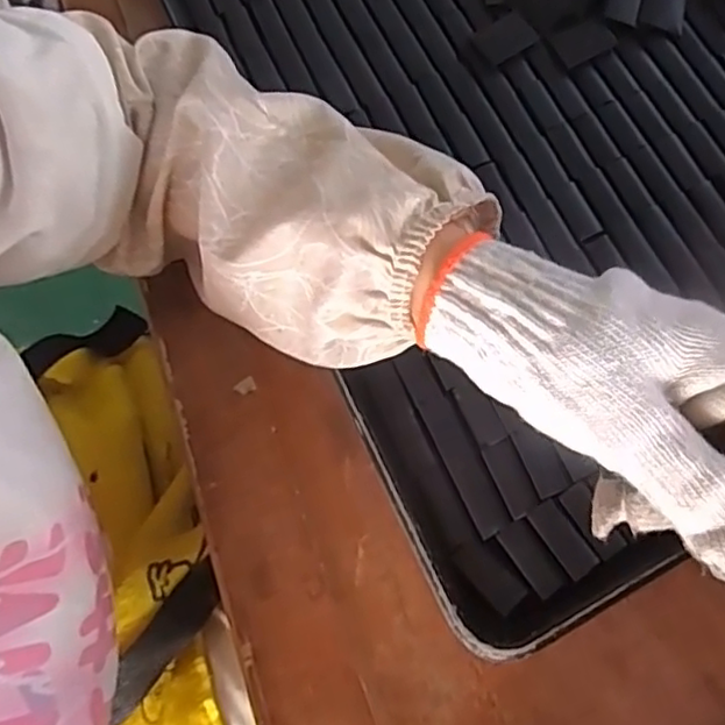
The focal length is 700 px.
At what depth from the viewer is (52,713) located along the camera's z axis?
10.81 inches

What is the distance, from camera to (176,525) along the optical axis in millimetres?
434

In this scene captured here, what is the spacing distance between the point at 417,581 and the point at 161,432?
23.8cm

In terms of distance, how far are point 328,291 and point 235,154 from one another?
0.069 metres

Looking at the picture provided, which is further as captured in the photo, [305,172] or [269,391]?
[269,391]

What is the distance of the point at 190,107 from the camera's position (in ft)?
0.918

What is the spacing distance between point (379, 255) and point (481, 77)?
0.557 feet

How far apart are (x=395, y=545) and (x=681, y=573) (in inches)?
4.91

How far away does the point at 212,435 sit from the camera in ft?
1.199

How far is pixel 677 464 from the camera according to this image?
202 millimetres

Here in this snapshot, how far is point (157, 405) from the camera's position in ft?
1.655

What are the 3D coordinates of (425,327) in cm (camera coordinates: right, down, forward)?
(2.4, -1.4, 25.1)

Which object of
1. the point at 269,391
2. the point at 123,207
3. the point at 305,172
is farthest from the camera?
the point at 269,391

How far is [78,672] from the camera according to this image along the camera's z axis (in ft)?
0.942

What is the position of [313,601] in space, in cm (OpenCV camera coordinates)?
(-1.7, 10.4, 33.5)

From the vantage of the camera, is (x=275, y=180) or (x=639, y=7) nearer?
(x=275, y=180)

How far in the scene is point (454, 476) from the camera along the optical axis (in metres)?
0.304

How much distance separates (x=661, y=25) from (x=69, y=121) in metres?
0.290

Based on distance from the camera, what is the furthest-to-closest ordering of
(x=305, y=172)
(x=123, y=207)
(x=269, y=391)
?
(x=269, y=391) → (x=123, y=207) → (x=305, y=172)

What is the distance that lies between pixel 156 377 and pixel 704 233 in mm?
372

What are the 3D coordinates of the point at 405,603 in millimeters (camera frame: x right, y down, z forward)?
(22, 100, 310)

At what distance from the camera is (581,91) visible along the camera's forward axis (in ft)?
1.132
